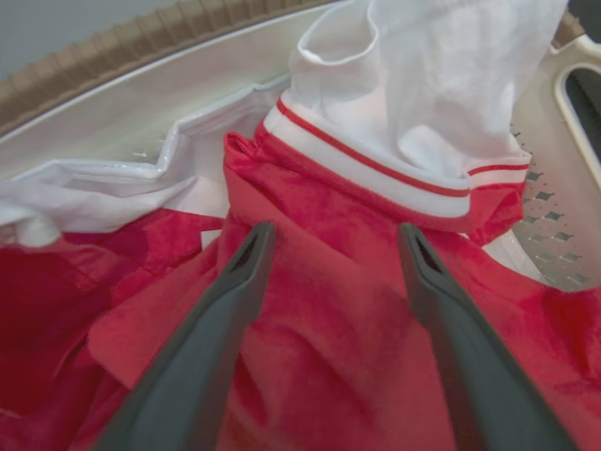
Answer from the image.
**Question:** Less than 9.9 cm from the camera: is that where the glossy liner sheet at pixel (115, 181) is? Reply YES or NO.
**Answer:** NO

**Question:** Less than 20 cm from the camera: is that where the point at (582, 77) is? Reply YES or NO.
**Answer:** YES

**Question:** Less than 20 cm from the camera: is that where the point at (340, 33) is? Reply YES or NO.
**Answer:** YES

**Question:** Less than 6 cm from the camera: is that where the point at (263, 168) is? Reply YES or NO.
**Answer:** NO

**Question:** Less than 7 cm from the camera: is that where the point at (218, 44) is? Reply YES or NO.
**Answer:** NO

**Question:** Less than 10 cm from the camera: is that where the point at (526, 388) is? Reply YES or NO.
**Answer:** YES

